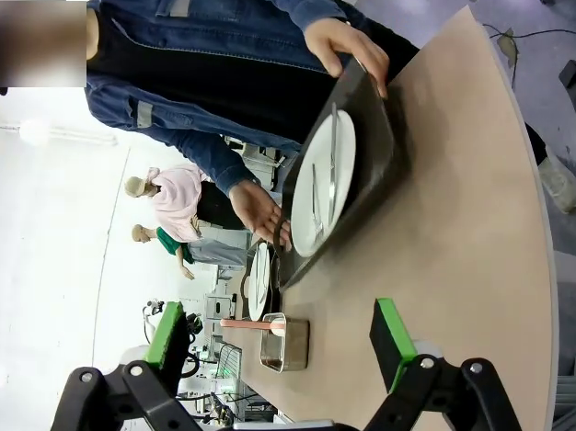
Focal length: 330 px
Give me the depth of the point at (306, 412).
23.2 inches, roughly.
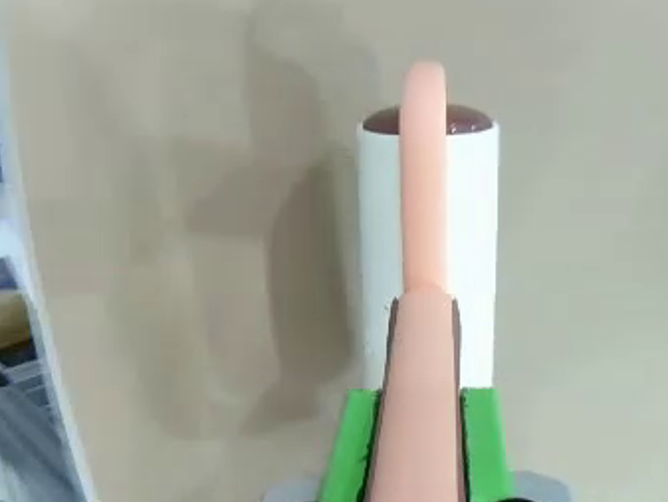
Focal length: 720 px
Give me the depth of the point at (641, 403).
18.9 inches, roughly.
